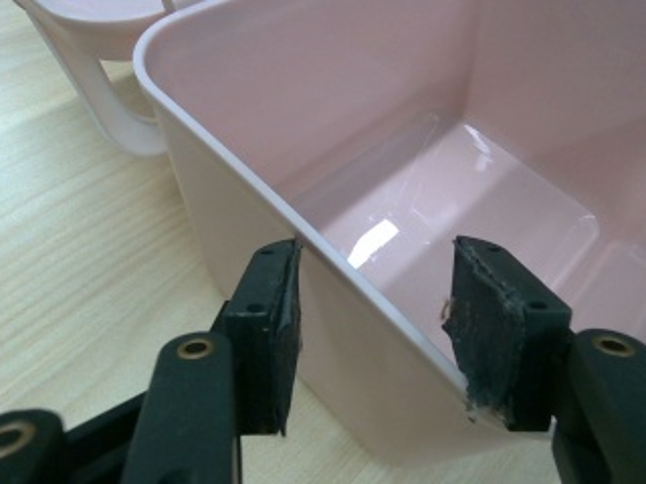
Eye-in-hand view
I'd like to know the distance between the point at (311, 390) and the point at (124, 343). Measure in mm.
~90 mm

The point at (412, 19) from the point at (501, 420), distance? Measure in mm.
It's about 209 mm.

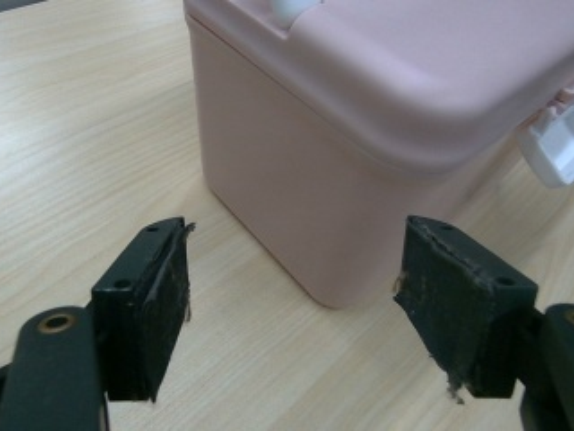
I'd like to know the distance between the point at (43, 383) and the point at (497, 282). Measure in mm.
~75 mm

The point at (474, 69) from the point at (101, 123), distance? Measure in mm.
It's about 281 mm.

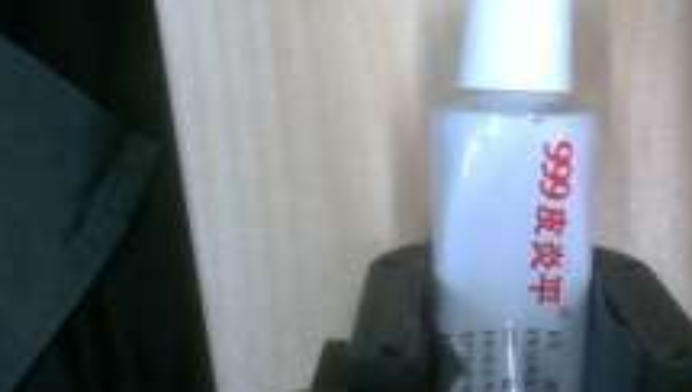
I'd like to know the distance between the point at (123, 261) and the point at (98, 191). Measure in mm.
~24 mm

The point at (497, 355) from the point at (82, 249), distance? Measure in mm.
It's about 173 mm.

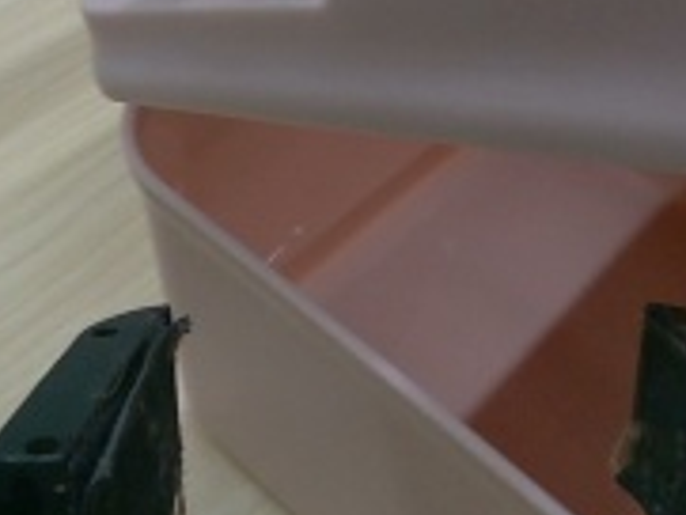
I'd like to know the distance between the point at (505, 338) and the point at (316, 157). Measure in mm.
~92 mm

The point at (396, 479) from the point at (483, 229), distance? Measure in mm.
It's about 169 mm.

